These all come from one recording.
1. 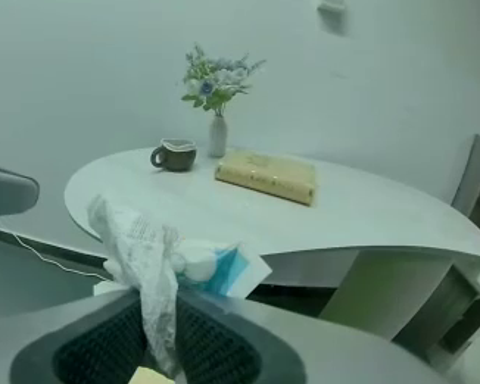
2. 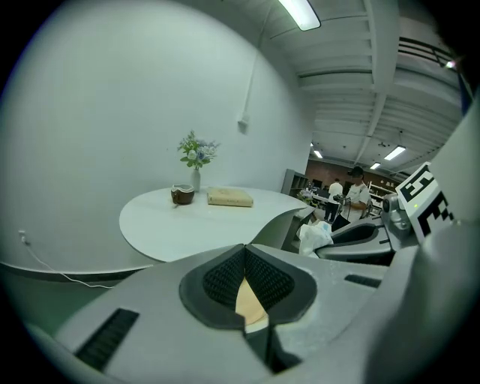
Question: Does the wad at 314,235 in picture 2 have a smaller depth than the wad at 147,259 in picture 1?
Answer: No.

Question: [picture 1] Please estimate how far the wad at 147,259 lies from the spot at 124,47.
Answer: Approx. 84.5 centimeters.

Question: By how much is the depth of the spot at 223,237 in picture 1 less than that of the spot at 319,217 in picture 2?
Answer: 304.2 centimeters.

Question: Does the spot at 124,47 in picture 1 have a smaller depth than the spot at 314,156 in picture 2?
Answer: Yes.

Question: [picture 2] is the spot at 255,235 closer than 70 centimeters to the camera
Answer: Yes.

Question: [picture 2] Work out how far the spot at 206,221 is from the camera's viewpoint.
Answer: Approx. 36.8 centimeters.

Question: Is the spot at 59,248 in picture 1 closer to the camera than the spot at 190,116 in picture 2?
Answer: No.

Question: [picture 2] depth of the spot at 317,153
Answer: Approx. 427.5 centimeters.

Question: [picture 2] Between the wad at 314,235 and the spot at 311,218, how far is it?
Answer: Approx. 222.0 centimeters.

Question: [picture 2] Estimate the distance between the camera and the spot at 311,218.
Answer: Approx. 191.6 centimeters.

